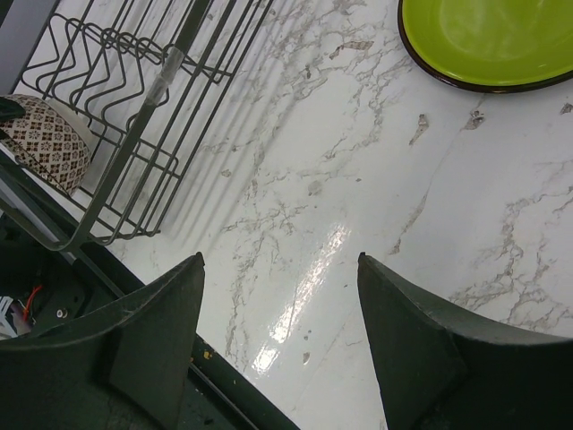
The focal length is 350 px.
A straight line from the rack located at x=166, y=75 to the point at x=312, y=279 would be 18.6 cm long.
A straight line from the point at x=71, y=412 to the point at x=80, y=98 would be 49.1 cm long.
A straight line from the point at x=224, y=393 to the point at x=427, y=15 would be 35.5 cm long.
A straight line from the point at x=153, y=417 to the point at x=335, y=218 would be 21.8 cm long.
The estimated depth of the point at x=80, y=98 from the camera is 45.2 cm.
